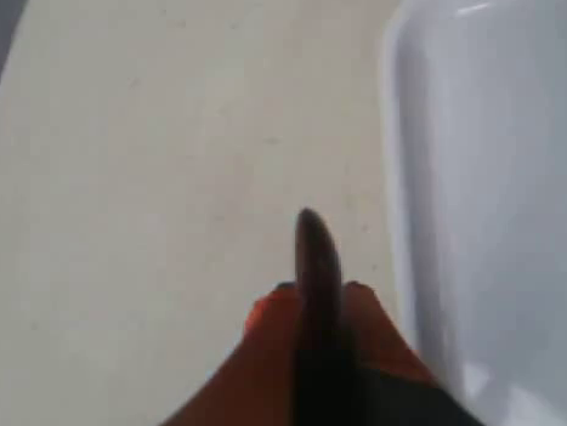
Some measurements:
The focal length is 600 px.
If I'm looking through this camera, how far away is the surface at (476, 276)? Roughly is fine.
22 cm
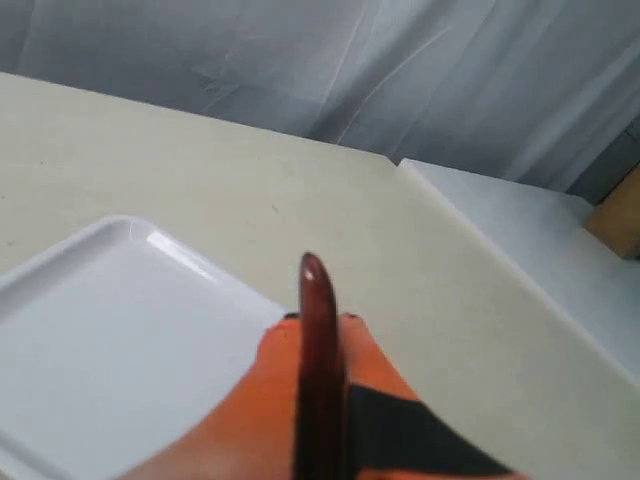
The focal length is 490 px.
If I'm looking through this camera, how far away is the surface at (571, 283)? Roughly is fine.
87 cm
